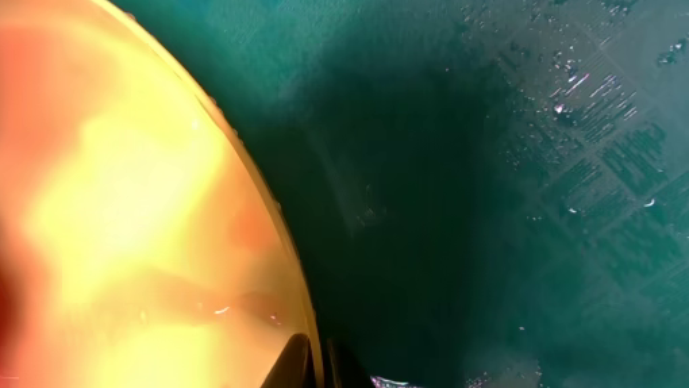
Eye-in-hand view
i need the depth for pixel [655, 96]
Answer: Around 7.8 cm.
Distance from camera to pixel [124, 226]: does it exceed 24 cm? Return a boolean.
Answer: False
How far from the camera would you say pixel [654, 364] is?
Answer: Around 8.5 cm.
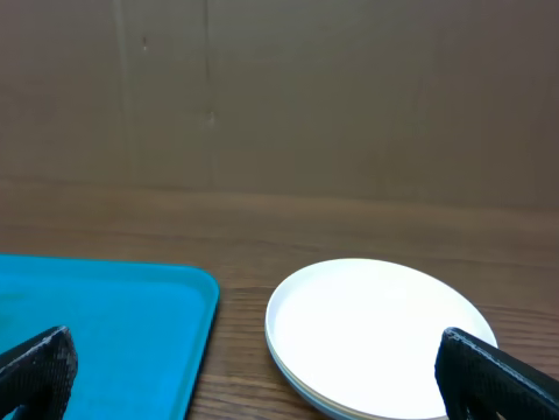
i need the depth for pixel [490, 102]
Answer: Around 54.5 cm.
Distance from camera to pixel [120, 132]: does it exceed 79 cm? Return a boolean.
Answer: False
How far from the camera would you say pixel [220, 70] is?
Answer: Around 55.9 cm.
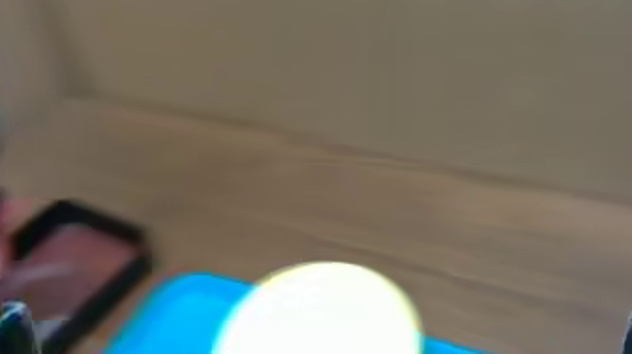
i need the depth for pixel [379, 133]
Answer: Around 79.3 cm.
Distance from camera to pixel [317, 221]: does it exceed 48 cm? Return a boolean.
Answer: True
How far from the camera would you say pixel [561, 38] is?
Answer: Around 58.4 cm.
